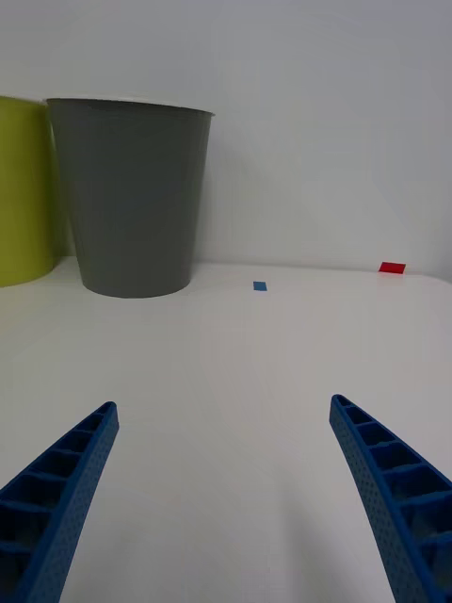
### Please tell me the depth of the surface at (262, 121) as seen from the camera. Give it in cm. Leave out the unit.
55.7

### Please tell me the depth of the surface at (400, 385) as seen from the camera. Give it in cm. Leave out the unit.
33.5

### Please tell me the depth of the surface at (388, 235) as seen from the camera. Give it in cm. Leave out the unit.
63.6

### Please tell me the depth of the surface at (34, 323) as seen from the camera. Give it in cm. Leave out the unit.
40.1

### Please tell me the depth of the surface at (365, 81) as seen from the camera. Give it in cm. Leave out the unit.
53.4

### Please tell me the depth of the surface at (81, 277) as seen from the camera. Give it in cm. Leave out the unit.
54.5

